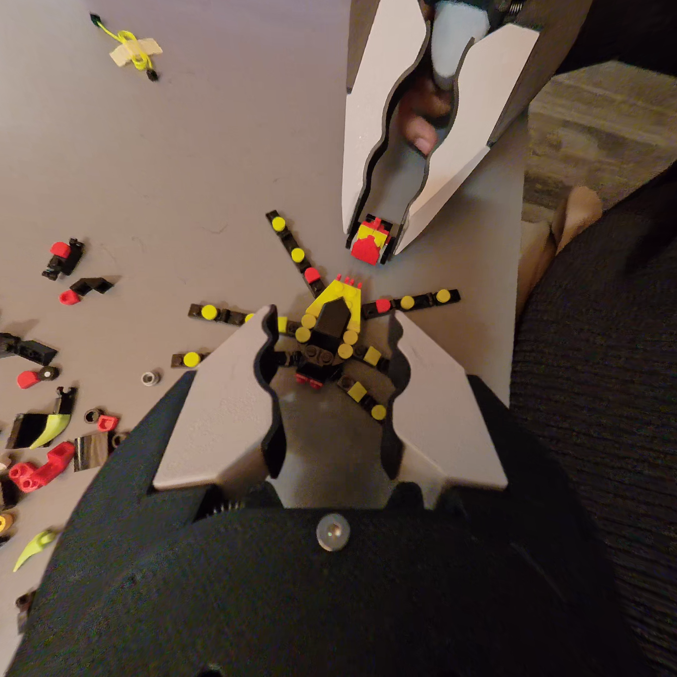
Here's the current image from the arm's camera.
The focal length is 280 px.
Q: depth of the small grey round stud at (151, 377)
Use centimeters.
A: around 15.5 cm
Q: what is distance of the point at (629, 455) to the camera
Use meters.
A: around 0.132 m
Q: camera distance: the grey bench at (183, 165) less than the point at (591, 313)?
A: no
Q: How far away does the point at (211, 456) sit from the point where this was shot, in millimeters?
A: around 67 mm
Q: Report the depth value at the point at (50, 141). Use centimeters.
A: around 18.8 cm
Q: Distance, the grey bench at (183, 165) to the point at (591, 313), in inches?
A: around 10.8 in
